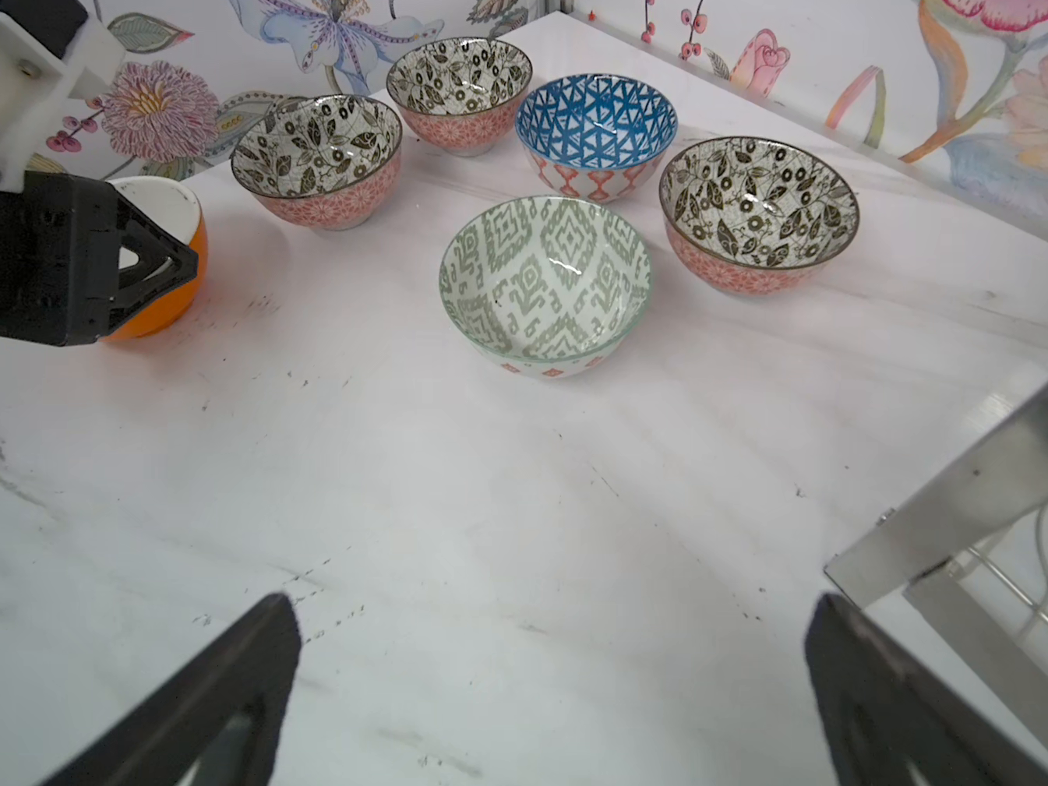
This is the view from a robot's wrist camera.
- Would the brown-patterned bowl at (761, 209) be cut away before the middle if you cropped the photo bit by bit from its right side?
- yes
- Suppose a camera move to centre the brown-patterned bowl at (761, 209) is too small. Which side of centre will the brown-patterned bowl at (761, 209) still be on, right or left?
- right
